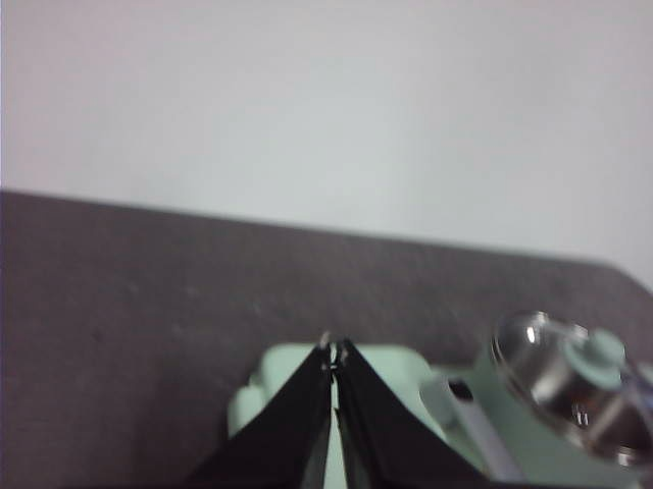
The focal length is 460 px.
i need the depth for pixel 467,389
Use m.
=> roughly 0.371 m
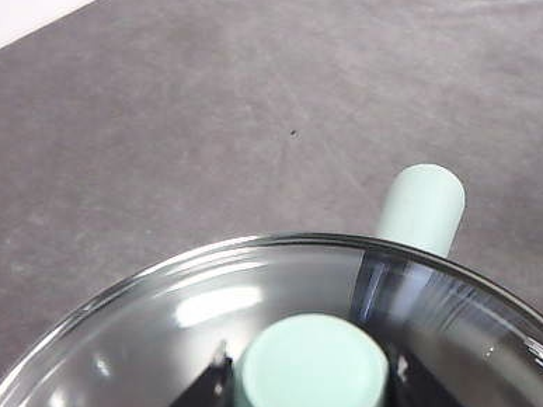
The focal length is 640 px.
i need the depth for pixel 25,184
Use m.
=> roughly 0.449 m
